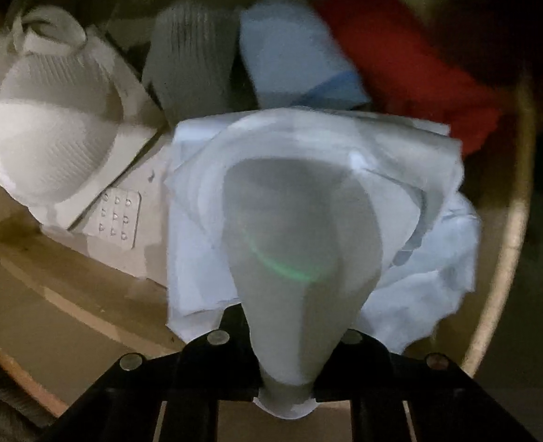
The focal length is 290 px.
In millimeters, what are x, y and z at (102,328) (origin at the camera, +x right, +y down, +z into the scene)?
(-95, 61, 133)

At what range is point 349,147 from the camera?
0.09m

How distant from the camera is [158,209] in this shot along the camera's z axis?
0.21 metres

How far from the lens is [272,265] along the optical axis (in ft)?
0.28

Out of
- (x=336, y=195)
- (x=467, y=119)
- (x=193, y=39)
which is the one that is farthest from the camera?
(x=193, y=39)

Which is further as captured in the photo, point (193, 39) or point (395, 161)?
point (193, 39)

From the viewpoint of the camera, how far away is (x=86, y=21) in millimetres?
193

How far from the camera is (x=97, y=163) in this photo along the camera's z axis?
0.19m

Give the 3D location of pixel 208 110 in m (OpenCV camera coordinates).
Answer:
(-0.041, -0.070, 0.173)

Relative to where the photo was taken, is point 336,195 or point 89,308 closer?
point 336,195

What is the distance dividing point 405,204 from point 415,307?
0.07 m

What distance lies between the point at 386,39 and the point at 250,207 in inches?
5.19

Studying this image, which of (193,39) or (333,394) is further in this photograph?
(193,39)

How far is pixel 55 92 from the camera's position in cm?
14.4

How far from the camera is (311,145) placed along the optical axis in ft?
0.31

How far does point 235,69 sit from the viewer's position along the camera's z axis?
0.546 feet

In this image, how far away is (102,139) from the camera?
18.2 centimetres

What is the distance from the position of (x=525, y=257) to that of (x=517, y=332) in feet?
0.24

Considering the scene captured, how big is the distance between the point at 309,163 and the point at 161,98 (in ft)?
0.46

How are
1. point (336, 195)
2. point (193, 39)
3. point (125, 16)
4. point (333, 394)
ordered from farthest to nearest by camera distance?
point (125, 16) > point (193, 39) > point (336, 195) > point (333, 394)

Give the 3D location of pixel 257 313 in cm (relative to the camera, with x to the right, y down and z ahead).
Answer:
(-0.4, 2.8, 8.4)

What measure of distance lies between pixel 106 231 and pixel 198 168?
16.4 cm

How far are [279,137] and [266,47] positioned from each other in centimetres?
9.6
